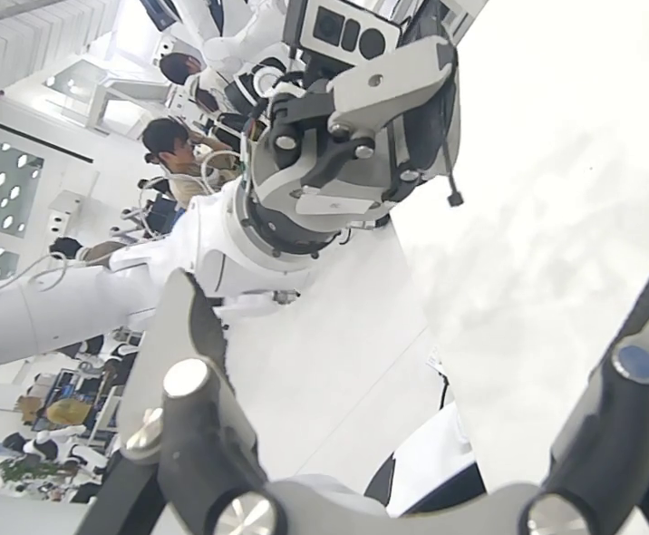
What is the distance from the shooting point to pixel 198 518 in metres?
0.069

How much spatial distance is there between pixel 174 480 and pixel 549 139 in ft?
1.108

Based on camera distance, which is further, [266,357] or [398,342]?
[266,357]

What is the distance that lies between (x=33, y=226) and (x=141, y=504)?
5965mm

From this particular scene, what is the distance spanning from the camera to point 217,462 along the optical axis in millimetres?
75

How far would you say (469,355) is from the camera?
12.06 inches

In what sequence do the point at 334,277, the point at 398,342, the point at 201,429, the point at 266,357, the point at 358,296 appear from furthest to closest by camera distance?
the point at 266,357
the point at 334,277
the point at 358,296
the point at 398,342
the point at 201,429

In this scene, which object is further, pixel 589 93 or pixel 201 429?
pixel 589 93

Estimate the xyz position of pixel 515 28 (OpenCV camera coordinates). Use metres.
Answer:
(0.206, -0.256, 0.392)

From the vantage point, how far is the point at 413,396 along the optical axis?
58.17 inches

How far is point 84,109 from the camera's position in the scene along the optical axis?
5176mm

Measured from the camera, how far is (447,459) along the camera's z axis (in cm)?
71.5

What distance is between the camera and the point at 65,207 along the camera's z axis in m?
5.218

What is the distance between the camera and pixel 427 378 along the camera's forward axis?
1430 millimetres

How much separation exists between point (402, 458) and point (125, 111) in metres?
5.354

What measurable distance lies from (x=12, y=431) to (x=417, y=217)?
5.253 metres

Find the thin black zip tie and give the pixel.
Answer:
(450, 165)

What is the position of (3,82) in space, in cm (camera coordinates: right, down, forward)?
(-315.0, -190.5, 488.6)
